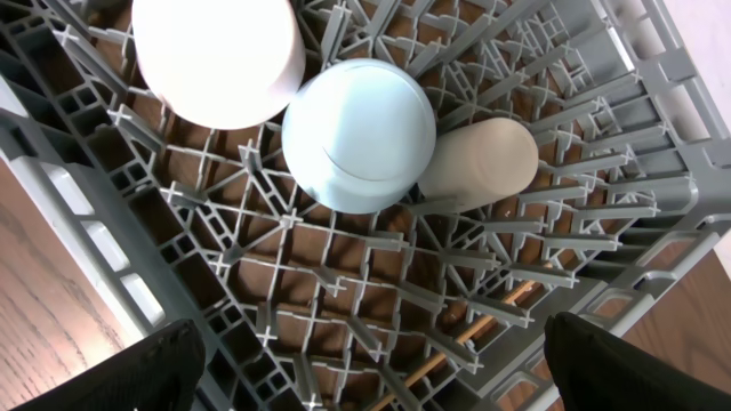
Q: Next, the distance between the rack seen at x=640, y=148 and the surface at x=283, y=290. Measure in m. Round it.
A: 0.41 m
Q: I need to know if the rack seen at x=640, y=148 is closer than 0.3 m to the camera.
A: No
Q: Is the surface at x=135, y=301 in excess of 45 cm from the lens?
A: No
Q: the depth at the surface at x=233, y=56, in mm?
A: Around 240 mm.
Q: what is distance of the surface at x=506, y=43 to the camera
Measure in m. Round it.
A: I'd say 0.38 m.
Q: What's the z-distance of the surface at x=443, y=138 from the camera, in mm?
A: The camera is 307 mm from the surface at x=443, y=138.
